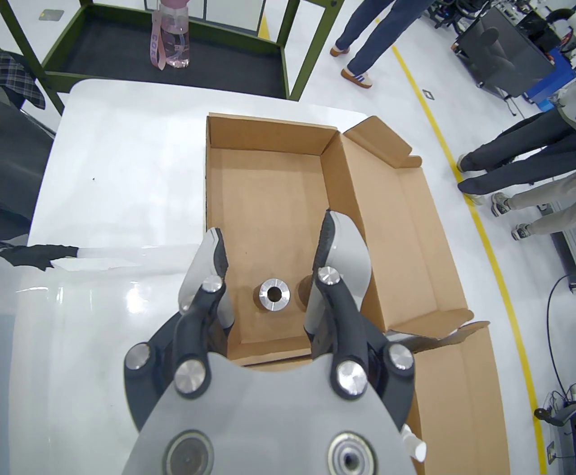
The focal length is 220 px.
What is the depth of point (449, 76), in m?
2.109
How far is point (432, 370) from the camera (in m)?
0.278
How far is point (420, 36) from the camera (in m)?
2.313
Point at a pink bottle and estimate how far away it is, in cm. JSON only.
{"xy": [174, 10], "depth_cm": 51.0}
